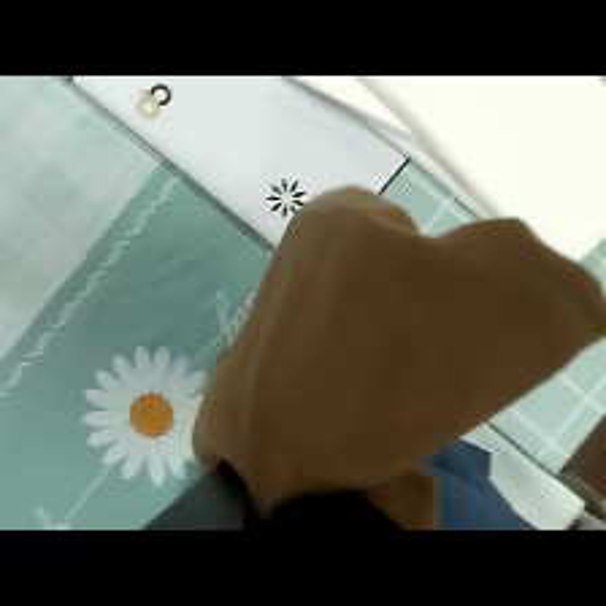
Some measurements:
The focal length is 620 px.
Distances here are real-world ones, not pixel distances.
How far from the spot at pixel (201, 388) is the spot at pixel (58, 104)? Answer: The actual distance between the spot at pixel (58, 104) and the spot at pixel (201, 388) is close to 0.300 m.
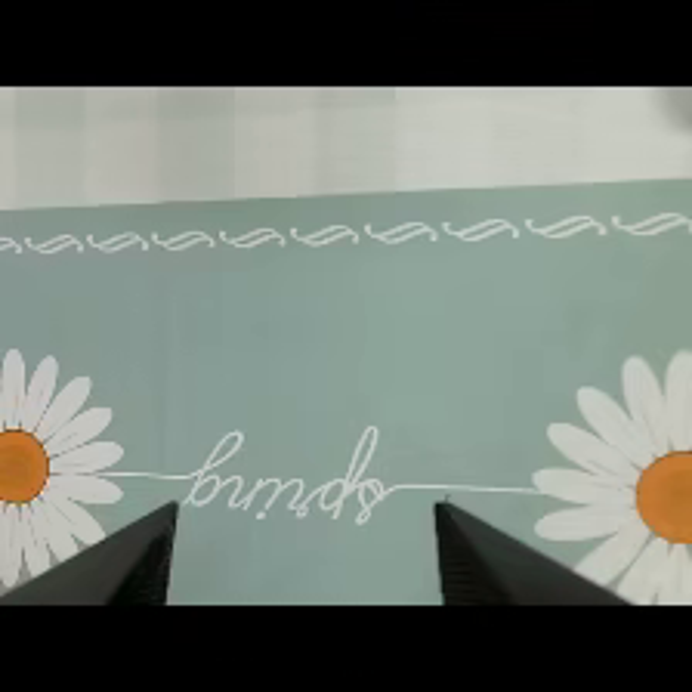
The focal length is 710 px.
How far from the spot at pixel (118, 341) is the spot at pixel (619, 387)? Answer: The actual distance between the spot at pixel (619, 387) and the spot at pixel (118, 341) is close to 0.237 m.
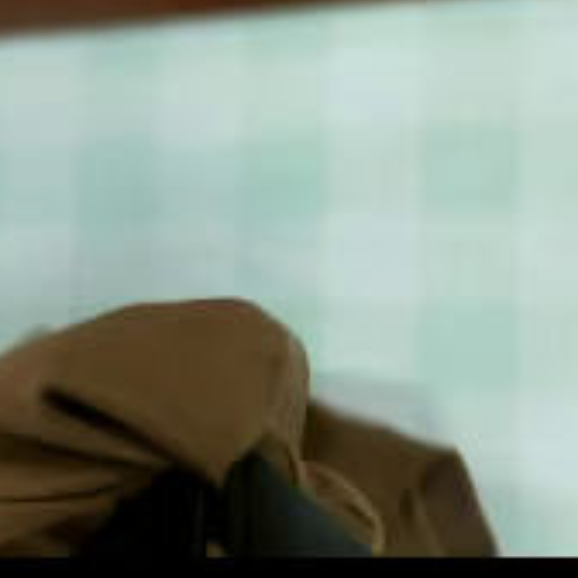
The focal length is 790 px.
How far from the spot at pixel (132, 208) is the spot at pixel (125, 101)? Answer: The actual distance between the spot at pixel (125, 101) and the spot at pixel (132, 208) is close to 0.053 m.
